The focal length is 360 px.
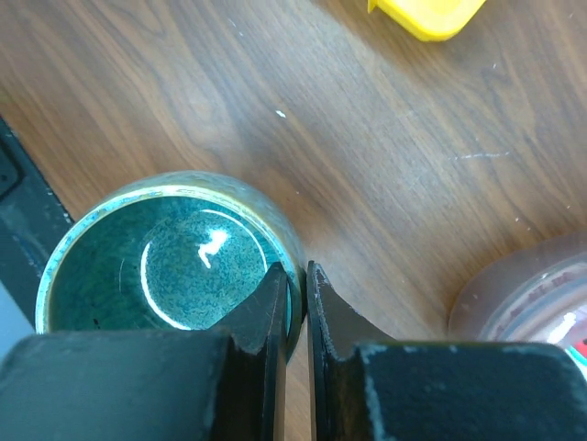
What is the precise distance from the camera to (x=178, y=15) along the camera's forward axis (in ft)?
0.995

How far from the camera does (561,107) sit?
0.865 feet

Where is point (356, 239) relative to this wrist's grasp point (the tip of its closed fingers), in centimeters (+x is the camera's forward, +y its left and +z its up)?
(15.7, -4.8, 0.7)

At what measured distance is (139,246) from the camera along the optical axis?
6.46 inches

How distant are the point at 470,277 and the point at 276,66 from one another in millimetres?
234

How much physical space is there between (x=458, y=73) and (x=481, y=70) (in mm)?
16

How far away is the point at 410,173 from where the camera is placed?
0.952 feet

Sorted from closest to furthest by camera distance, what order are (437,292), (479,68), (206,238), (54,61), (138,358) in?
(138,358)
(206,238)
(479,68)
(437,292)
(54,61)

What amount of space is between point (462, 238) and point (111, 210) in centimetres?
25.7

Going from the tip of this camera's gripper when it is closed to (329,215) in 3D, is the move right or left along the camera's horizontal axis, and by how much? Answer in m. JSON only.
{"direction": "right", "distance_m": 0.026}

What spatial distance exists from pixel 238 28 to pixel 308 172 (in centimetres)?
13.2

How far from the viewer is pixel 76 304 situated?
0.140 m

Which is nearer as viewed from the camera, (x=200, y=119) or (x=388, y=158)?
(x=388, y=158)

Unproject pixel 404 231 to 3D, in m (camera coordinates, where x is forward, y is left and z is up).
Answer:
(0.298, -0.085, -0.004)

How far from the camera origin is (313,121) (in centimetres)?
29.7

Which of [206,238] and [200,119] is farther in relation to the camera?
[200,119]

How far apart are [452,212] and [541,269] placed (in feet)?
0.253

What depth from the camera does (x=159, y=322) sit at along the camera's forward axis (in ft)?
0.567

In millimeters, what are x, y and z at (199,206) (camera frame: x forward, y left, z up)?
(163, 46, 9)

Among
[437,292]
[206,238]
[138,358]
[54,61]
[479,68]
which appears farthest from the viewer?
[54,61]

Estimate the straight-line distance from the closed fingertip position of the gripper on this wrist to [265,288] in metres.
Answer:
0.040

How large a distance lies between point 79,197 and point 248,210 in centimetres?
29.3

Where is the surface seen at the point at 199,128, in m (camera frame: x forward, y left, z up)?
(0.315, 0.089, 0.086)

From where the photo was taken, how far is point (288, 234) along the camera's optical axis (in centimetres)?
14.7

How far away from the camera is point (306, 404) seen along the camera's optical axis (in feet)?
1.110

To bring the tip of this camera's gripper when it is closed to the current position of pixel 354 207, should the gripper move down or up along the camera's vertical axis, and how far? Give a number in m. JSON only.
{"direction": "up", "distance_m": 0.034}

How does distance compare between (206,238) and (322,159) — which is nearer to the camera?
(206,238)
